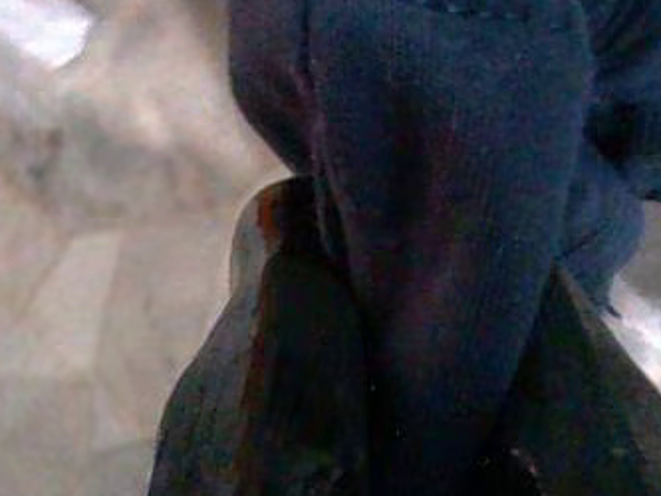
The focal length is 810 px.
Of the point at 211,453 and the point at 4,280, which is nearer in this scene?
the point at 211,453

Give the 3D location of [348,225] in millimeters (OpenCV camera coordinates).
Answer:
(2, -2, 69)

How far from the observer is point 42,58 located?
0.895 metres

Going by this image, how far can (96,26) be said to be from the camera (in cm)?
89.1

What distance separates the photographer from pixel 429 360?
6.5 centimetres

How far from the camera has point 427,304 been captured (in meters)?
0.065

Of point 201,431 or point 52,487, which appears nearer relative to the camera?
point 201,431

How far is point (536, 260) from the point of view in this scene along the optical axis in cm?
6.5

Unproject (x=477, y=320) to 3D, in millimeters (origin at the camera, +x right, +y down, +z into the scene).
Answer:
(12, 6, 64)

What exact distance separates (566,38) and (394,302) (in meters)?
0.027

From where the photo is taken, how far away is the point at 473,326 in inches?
2.53

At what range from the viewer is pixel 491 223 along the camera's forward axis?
0.064 metres

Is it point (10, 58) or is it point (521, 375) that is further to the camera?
point (10, 58)

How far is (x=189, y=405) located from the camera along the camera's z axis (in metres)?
0.069

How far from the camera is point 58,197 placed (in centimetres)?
88.1

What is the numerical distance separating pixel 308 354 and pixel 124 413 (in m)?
0.812

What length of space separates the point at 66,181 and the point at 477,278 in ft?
2.864

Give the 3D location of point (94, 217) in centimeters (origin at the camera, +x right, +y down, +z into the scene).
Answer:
(-25.4, -3.4, 86.5)

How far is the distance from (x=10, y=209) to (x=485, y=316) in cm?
91.4

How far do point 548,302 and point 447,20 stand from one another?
0.025 meters

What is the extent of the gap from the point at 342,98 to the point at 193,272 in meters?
0.769
